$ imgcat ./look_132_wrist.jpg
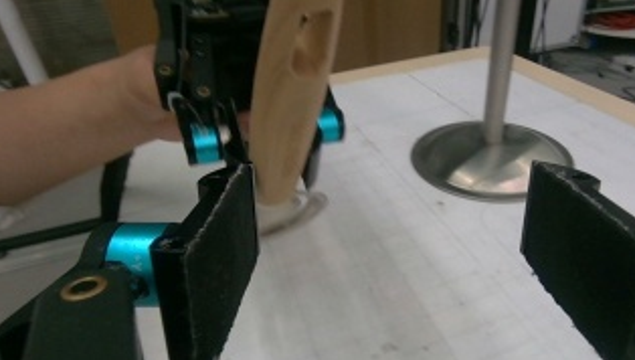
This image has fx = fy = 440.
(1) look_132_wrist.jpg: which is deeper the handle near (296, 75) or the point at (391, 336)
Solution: The point at (391, 336)
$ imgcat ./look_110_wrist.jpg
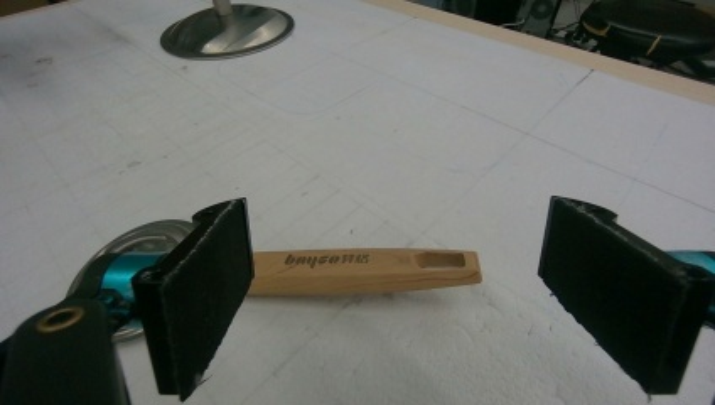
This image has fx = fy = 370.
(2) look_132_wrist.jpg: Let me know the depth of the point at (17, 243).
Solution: 1.342 meters
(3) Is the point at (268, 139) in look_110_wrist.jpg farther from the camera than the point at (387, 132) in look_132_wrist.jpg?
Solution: No
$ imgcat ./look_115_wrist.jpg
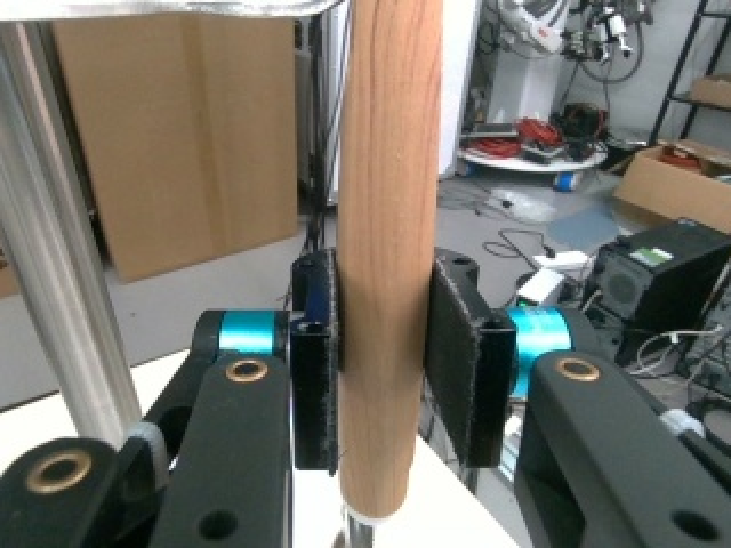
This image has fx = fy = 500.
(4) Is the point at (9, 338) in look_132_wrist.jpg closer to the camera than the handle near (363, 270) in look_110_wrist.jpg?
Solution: Yes
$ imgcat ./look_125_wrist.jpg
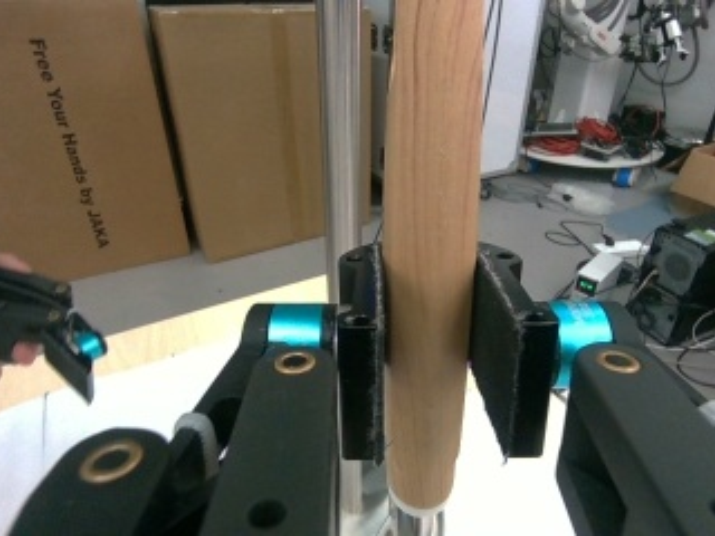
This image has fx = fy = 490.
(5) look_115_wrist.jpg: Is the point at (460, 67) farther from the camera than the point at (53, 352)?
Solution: Yes
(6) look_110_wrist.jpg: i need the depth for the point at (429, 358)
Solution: 0.156 meters
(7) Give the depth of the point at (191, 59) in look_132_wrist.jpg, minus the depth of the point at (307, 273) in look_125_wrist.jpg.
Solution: -1.656 meters
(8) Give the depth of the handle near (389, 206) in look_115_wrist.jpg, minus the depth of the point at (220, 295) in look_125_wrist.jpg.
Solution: -1.658 meters
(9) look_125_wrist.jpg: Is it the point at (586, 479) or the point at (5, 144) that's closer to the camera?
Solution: The point at (586, 479)
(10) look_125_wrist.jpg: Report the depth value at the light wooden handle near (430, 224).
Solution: 0.088 meters
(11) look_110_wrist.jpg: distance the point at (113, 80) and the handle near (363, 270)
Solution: 0.327 meters
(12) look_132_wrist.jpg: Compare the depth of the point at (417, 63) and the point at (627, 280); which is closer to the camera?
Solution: The point at (627, 280)
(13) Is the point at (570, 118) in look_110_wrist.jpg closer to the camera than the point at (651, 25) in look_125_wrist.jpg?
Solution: Yes
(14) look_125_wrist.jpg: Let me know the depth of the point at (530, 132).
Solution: 2.677 meters
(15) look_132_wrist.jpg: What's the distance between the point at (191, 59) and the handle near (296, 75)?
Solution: 0.106 meters
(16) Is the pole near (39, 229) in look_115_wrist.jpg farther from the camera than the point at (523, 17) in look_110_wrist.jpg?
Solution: No
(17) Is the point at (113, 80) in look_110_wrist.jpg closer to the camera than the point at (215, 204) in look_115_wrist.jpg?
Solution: Yes
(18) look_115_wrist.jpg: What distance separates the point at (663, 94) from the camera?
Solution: 2.771 meters
